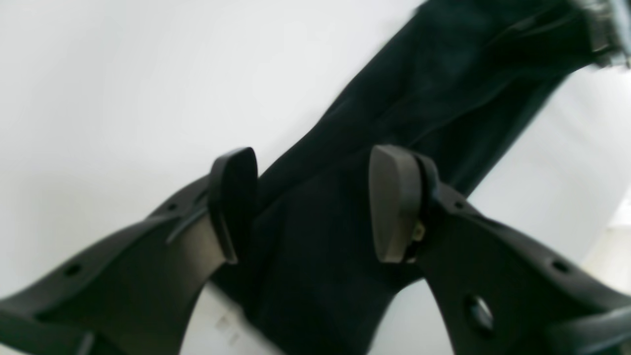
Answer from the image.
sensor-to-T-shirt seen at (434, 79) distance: 9.1 inches
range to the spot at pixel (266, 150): 9.4 inches
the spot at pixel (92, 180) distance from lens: 9.1 inches
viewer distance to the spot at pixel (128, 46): 9.5 inches
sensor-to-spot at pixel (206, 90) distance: 9.5 inches
